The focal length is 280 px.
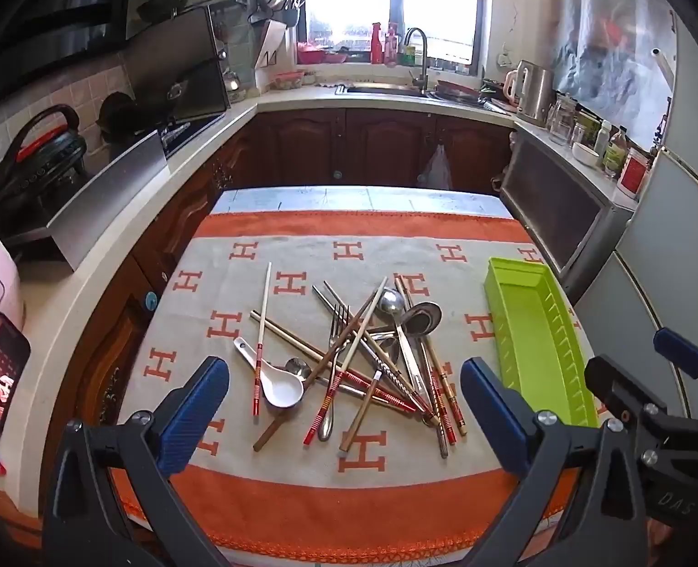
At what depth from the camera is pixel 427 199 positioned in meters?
0.57

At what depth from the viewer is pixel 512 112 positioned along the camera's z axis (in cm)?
101.4

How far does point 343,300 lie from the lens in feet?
1.26

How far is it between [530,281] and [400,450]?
1.079ft

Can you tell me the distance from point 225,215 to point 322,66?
1232 mm

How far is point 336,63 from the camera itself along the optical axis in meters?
1.18

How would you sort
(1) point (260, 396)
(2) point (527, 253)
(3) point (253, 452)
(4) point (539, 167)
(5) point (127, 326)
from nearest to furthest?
(3) point (253, 452) < (1) point (260, 396) < (5) point (127, 326) < (2) point (527, 253) < (4) point (539, 167)

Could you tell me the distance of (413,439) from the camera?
25.8 cm

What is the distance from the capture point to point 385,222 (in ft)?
1.65

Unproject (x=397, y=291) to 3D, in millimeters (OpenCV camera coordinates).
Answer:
(67, 12, 388)

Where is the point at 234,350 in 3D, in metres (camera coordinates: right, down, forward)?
(-0.142, 0.085, 0.324)

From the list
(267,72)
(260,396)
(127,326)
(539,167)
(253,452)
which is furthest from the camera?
(267,72)

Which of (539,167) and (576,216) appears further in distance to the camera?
(539,167)

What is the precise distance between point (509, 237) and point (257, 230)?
48.6 cm

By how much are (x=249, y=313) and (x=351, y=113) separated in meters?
0.91

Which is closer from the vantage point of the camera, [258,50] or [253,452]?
[253,452]

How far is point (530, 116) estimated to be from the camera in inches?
36.08

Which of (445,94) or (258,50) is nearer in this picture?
(258,50)

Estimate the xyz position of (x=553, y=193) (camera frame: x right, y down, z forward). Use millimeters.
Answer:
(719, -306, 755)

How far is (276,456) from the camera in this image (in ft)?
0.79

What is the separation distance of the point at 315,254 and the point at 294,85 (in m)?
1.12

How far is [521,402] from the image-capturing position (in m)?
0.07

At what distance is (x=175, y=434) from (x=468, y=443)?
11.36 inches
